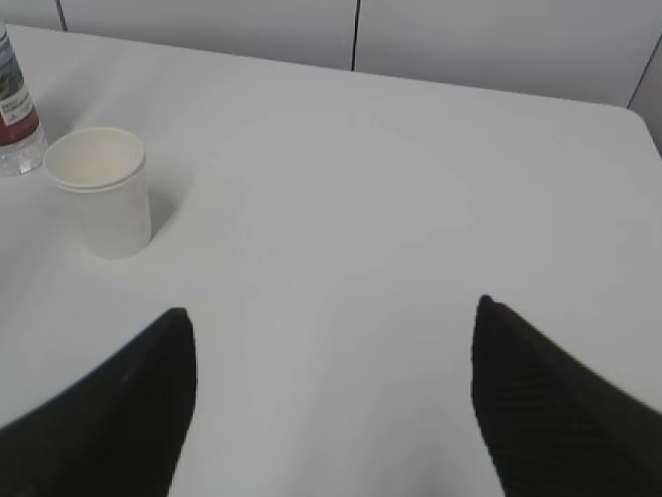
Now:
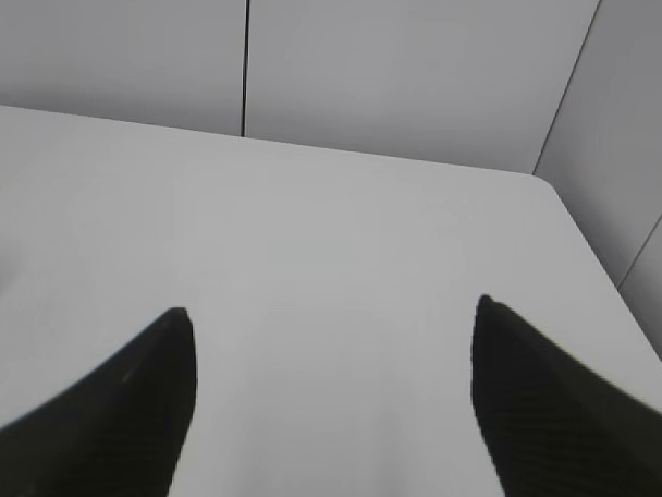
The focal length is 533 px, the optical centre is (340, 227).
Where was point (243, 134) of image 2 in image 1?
[352, 68]
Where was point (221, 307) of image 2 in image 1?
[341, 215]
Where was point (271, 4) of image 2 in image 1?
out of view
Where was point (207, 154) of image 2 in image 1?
[323, 87]
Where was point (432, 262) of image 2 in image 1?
[518, 185]
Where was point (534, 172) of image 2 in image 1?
[629, 105]
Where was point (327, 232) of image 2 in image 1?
[426, 157]
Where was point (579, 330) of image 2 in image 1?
[646, 247]
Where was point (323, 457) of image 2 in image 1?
[420, 324]
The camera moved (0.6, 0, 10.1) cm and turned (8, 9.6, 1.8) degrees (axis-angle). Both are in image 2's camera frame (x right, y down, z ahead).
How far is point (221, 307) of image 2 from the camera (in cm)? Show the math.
In image 1: (341, 215)
Lens distortion: small
Corrected for the turn = (341, 215) rotated by (-8, -9.6, -1.8) degrees = (251, 292)
Parallax in x = 251 - 221 = 30 px
Pixels from centre = 251 - 340 = -89 px
Depth = (focal length * move right - pixels from centre * move ahead) / parallax = (533 * 0.6 - (-89) * 10.1) / 30 = (319.8 - (-898.9)) / 30 = 1218.7 / 30 = 40.6 cm
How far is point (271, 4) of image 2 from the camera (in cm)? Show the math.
In image 1: out of view, so can't triangulate
Depth by eye ~ 59.3 cm
